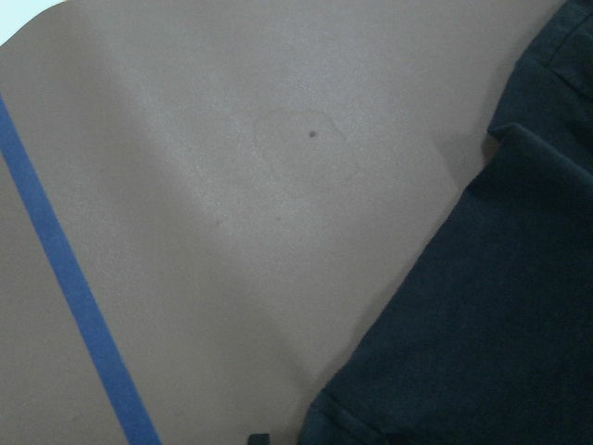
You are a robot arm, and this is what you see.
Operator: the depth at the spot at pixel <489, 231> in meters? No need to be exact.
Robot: ~0.19 metres
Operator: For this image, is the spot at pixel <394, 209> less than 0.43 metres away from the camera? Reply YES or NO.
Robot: YES
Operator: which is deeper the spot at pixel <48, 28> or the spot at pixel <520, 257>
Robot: the spot at pixel <48, 28>
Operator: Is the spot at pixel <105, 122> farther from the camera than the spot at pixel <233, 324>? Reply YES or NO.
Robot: YES
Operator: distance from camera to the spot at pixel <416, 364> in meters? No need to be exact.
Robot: ~0.17 metres
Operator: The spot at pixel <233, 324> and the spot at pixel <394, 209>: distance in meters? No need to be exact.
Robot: ~0.08 metres
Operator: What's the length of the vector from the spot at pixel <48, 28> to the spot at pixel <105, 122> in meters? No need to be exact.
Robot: ~0.06 metres
